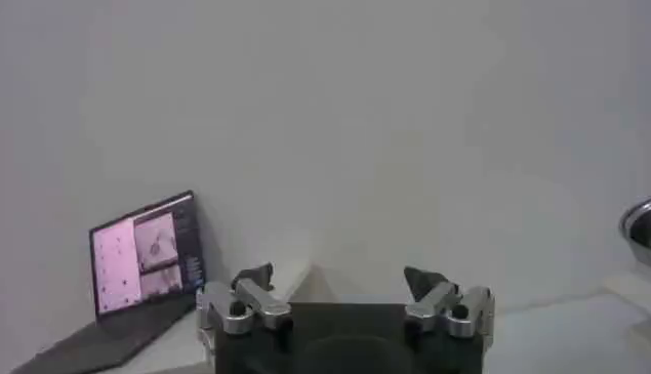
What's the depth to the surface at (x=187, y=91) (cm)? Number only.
83.2

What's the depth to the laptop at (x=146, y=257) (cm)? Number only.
85.6

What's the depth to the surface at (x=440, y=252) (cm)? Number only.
69.3

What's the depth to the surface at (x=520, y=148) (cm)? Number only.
62.6

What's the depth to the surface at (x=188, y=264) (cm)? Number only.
80.5

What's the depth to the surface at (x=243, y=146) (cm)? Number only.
79.9

